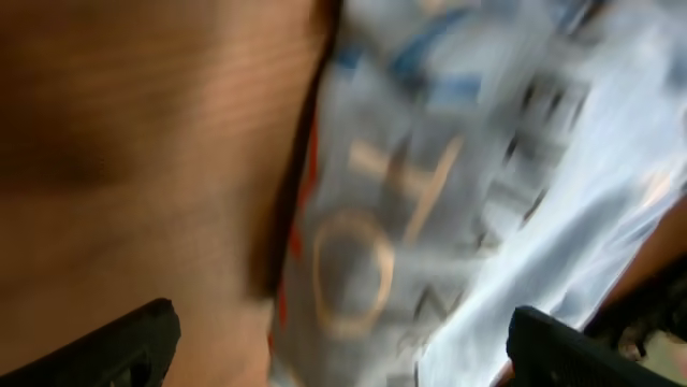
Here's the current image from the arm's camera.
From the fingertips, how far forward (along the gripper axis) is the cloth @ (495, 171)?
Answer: About 3.9 centimetres.
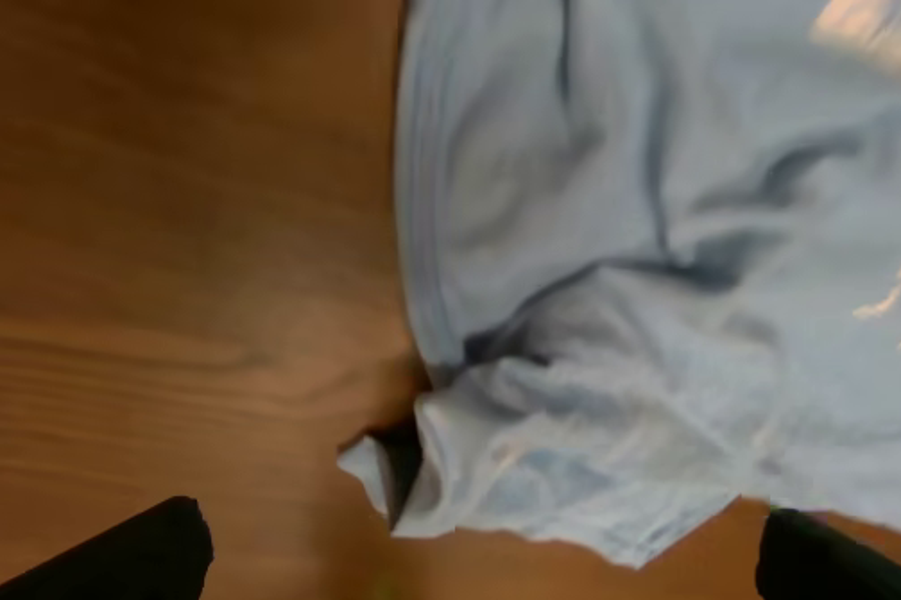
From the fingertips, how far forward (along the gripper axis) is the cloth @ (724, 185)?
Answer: About 13.4 centimetres.
